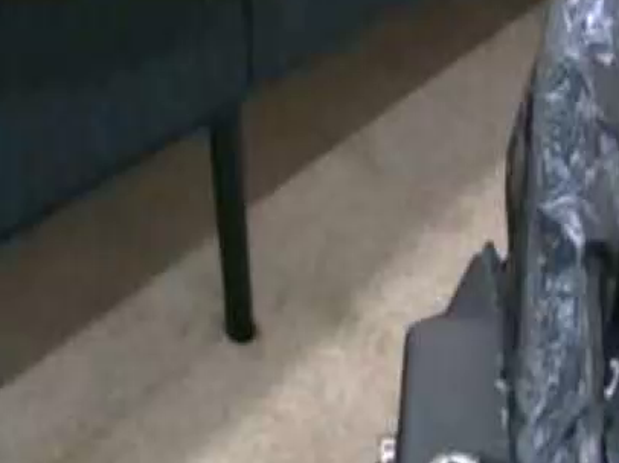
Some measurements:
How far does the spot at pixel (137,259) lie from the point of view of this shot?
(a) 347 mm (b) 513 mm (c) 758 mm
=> c
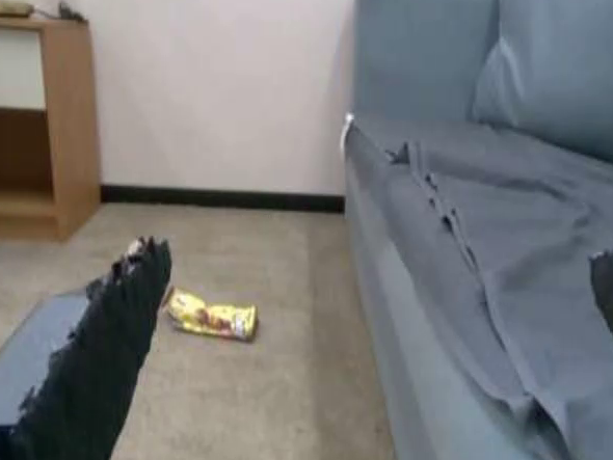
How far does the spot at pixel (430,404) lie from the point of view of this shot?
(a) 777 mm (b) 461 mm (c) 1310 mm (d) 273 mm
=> b
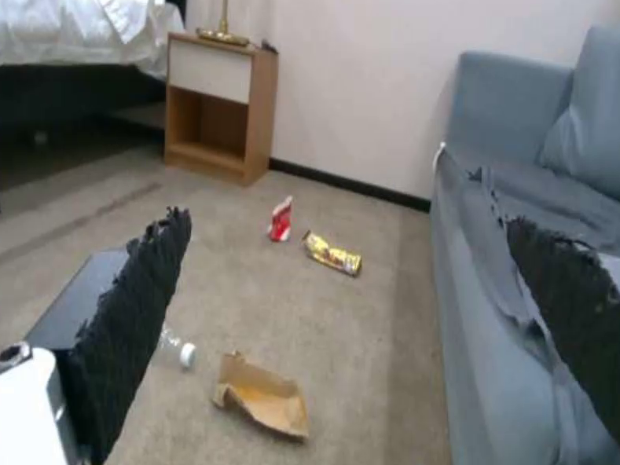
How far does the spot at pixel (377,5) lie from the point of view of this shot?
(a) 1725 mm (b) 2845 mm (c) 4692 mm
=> a
